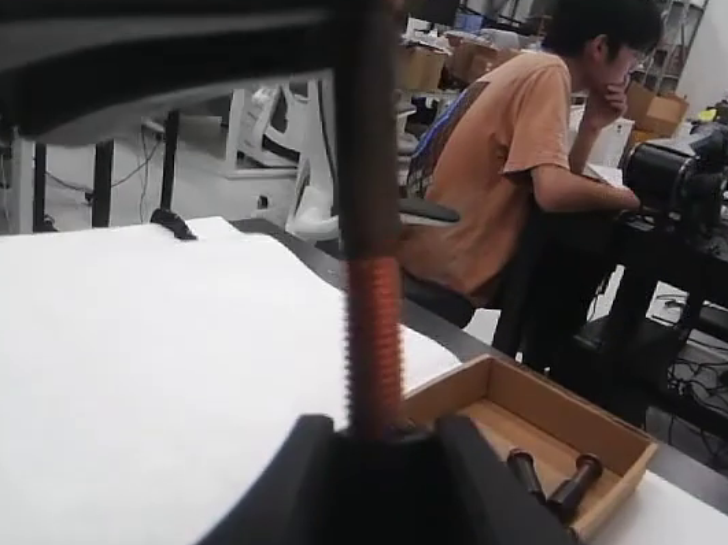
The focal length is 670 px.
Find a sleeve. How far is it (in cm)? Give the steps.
Location: (539, 117)
Edges: (511, 120), (567, 121)
Size in pixels = sqrt((567 - 511)^2 + (121 - 120)^2) = 56 px
Real size ≈ 12.2 cm
Distance = focal length * real size / size in pixels = 670 * 12.2 / 56 = 146.0 cm
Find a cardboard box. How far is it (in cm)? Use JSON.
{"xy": [420, 65], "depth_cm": 336.3}
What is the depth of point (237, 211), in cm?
330.2
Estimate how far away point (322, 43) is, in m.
0.096
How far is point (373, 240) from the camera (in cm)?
10.2
